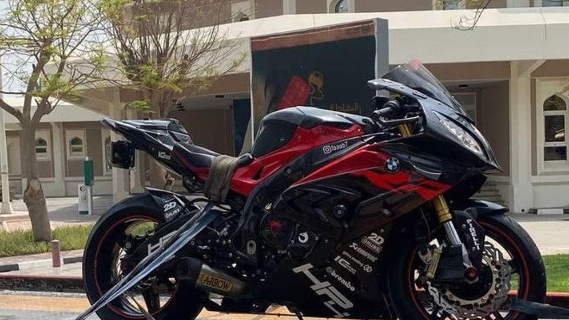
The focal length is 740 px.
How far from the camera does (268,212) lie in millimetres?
4576

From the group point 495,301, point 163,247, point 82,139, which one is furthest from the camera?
point 82,139

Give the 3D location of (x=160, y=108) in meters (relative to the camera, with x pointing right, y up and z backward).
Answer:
(-2.91, 1.21, -17.55)

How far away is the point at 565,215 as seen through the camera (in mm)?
18370

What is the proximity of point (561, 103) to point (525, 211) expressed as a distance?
3217 mm

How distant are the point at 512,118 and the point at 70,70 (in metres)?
11.3

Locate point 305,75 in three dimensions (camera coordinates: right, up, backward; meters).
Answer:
(0.25, 1.02, -8.89)

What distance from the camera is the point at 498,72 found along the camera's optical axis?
63.5ft

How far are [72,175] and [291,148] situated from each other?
30953 millimetres

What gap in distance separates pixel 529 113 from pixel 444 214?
646 inches

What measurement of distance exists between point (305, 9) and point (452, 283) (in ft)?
74.1

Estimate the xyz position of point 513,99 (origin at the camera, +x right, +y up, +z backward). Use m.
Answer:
(6.02, 1.59, -19.42)

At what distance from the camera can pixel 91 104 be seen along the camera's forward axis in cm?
2313

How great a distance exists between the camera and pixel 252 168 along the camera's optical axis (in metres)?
4.88

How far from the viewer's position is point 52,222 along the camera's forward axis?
67.7ft

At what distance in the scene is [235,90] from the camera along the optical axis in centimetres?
2108

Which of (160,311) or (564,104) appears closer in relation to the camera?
(160,311)

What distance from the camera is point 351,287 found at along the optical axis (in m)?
4.48

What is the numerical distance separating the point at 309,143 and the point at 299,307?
104 centimetres

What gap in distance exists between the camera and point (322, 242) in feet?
14.5

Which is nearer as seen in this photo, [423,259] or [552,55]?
[423,259]

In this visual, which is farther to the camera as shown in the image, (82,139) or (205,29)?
(82,139)

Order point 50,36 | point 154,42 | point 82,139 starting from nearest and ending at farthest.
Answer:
point 50,36 → point 154,42 → point 82,139
